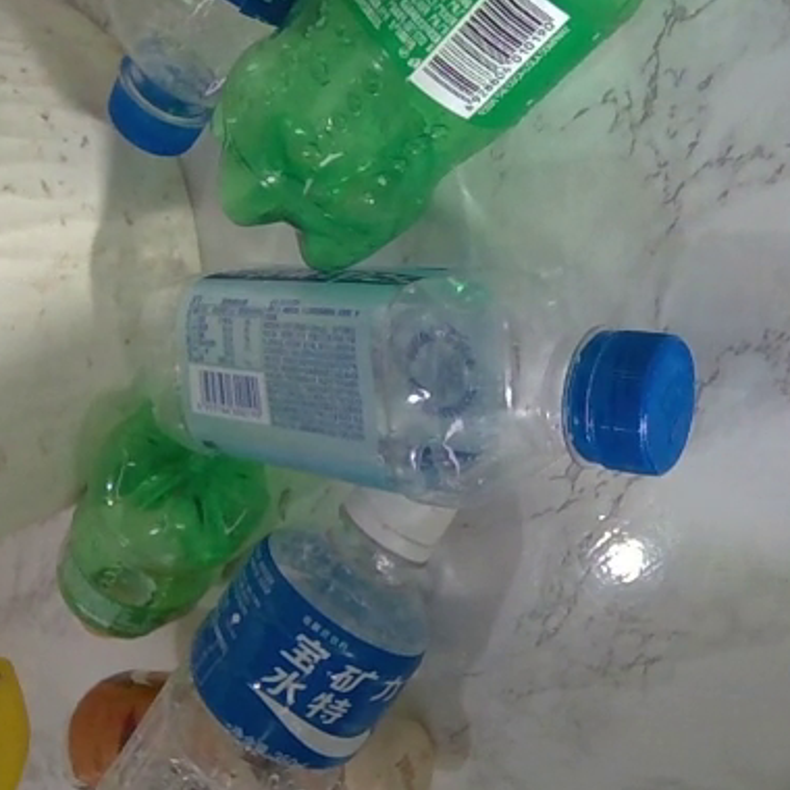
**If the blue-labelled bottle at pixel (310, 664) were exchanged with the green bottle at pixel (443, 28), would the blue-labelled bottle at pixel (310, 664) have to travel rightward in the camera's view?**
yes

**Would choosing the green bottle at pixel (443, 28) be an error if the request was for whichever of the green bottle at pixel (443, 28) and the blue-labelled bottle at pixel (310, 664) is further left in the image?**
yes

